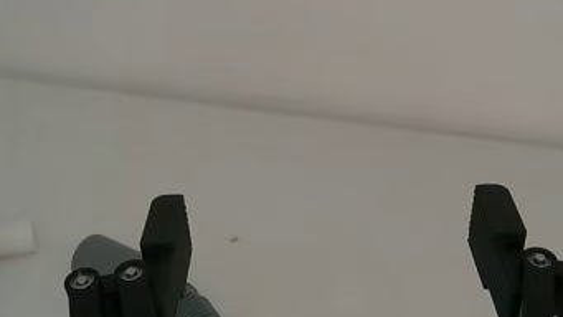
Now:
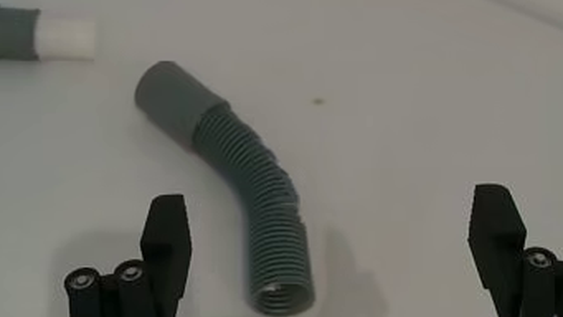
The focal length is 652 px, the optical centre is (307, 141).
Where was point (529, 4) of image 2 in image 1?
[401, 118]
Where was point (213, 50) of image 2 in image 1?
[137, 219]
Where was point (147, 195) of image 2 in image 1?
out of view
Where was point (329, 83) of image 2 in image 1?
[240, 223]
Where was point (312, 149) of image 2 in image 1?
[234, 280]
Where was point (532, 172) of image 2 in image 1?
[426, 253]
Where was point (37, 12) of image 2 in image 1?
out of view
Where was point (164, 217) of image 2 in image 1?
on the gripper
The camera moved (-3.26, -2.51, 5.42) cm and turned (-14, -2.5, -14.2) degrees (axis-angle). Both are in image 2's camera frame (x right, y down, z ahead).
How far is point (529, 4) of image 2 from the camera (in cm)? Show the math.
Match in image 1: (401, 118)
Lens distortion: small
Without the rotation = (401, 118) rotated by (14, 2.5, 14.2) degrees = (457, -16)
Parallax in x = 457 - 529 = -72 px
Pixels from centre = 457 - 307 = 150 px
Depth = (focal length · move right - pixels from centre · move ahead) / parallax = (652 · (-3.26) - 150 · 5.42) / (-72) = (-2125.52 - 813) / (-72) = -2938.52 / (-72) = 40.8 cm
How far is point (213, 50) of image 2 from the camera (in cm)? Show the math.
Match in image 1: (137, 219)
Lens distortion: small
Without the rotation = (137, 219) rotated by (14, 2.5, 14.2) degrees = (171, 20)
Parallax in x = 171 - 213 = -42 px
Pixels from centre = 171 - 307 = -136 px
Depth = (focal length · move right - pixels from centre · move ahead) / parallax = (652 · (-3.26) - (-136) · 5.42) / (-42) = (-2125.52 - (-737.12)) / (-42) = -1388.4 / (-42) = 33.1 cm
